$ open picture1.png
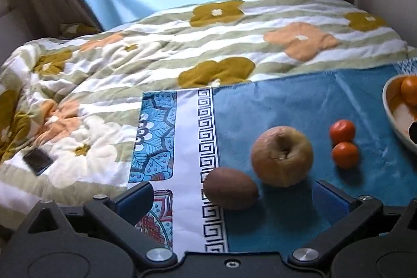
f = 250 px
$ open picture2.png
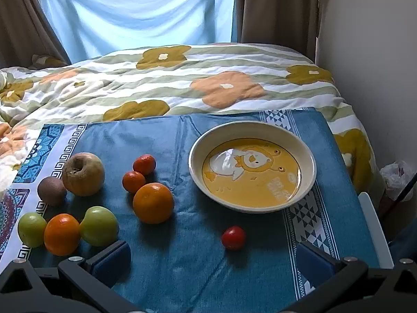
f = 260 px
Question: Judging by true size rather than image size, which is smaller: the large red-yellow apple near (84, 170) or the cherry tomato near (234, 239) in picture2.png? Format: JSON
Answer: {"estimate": "cherry tomato"}

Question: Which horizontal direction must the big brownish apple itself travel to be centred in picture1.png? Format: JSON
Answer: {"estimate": "left"}

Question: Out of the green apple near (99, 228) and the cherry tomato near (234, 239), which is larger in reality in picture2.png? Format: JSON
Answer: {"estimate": "green apple"}

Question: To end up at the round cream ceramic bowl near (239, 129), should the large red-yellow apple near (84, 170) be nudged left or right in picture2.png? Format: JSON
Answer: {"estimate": "right"}

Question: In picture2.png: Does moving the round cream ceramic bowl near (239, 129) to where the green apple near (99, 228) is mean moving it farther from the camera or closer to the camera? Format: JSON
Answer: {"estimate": "closer"}

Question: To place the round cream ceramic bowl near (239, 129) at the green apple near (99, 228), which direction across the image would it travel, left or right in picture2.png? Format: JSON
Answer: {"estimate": "left"}

